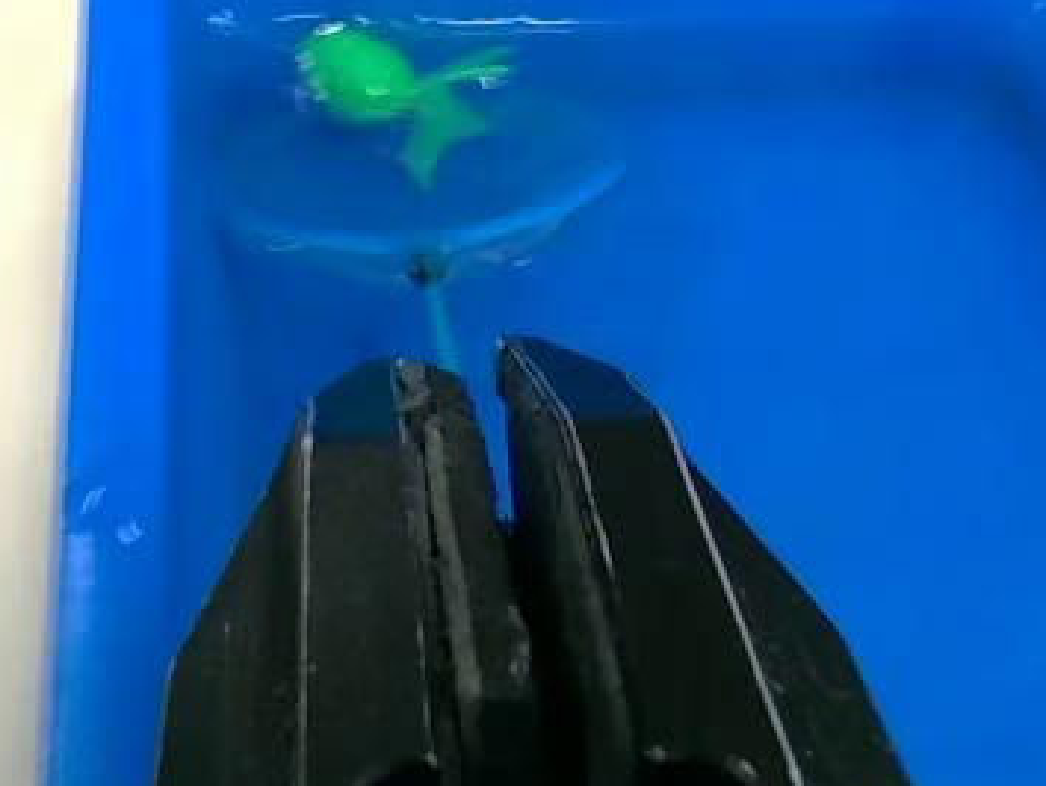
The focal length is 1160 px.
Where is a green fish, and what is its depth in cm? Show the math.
Location: (353, 72)
Edge pixels: (354, 27), (481, 132)
Size in pixels = sqrt((481 - 354)^2 + (132 - 27)^2) = 165 px
Physical size ≈ 3.0 cm
Depth = focal length * physical size / size in pixels = 1160 * 3.0 / 165 = 21.1 cm
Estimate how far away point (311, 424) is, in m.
0.07
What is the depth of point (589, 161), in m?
0.21
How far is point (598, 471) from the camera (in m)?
0.07
